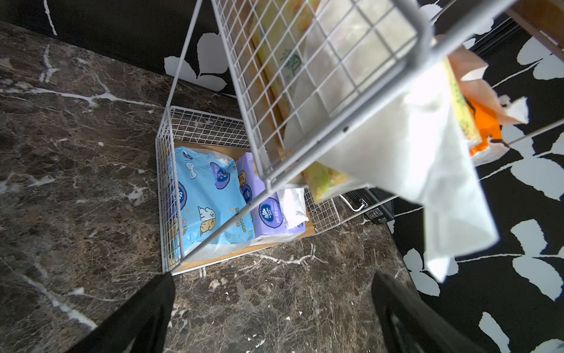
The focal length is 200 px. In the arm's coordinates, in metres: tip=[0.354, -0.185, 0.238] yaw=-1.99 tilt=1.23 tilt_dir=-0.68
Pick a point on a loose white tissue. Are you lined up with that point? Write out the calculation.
Loose white tissue: at (442, 171)
Where the gripper would land if lowered vertically: (168, 317)
Offset right in the image ≈ 0.007 m
Offset up in the image ≈ 0.017 m
Image right, in the arm's axes = (cos(yaw), sin(yaw)) = (cos(-1.99), sin(-1.99)) = (-0.407, -0.913)
Image up, in the arm's axes = (-sin(yaw), cos(yaw)) = (0.913, -0.407)
Move = offset right · image right + offset up · image up = 0.007 · (-0.407, -0.913) + 0.017 · (0.913, -0.407) = (0.013, -0.013) m
Target = tip + move = (0.354, -0.185) + (0.013, -0.013) = (0.367, -0.198) m
Distance to move = √(0.013² + (-0.013)²) = 0.018 m
Lined up (within 0.02 m)? 0.018 < 0.02, so yes
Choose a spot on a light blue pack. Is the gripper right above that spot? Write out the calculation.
Light blue pack: at (208, 195)
Where the gripper would land if lowered vertically: (168, 317)
Offset right in the image ≈ -0.005 m (as if seen from straight overhead; perspective puts the point's pixel right of the landing spot)
Offset up in the image ≈ 0.124 m
Image right, in the arm's axes = (cos(yaw), sin(yaw)) = (cos(-1.99), sin(-1.99)) = (-0.407, -0.913)
Image up, in the arm's axes = (-sin(yaw), cos(yaw)) = (0.913, -0.407)
Move = offset right · image right + offset up · image up = -0.005 · (-0.407, -0.913) + 0.124 · (0.913, -0.407) = (0.115, -0.046) m
Target = tip + move = (0.354, -0.185) + (0.115, -0.046) = (0.469, -0.231) m
Distance to move = √(0.115² + (-0.046)²) = 0.124 m
Lined up (within 0.02 m)? 0.124 ≥ 0.02, so no
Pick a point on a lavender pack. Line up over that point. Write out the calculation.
Lavender pack: at (265, 211)
Where the gripper would land if lowered vertically: (168, 317)
Offset right in the image ≈ 0.080 m
Offset up in the image ≈ 0.122 m
Image right, in the arm's axes = (cos(yaw), sin(yaw)) = (cos(-1.99), sin(-1.99)) = (-0.407, -0.913)
Image up, in the arm's axes = (-sin(yaw), cos(yaw)) = (0.913, -0.407)
Move = offset right · image right + offset up · image up = 0.080 · (-0.407, -0.913) + 0.122 · (0.913, -0.407) = (0.079, -0.123) m
Target = tip + move = (0.354, -0.185) + (0.079, -0.123) = (0.433, -0.308) m
Distance to move = √(0.079² + (-0.123)²) = 0.146 m
Already lined up (within 0.02 m)? 0.146 ≥ 0.02, so no
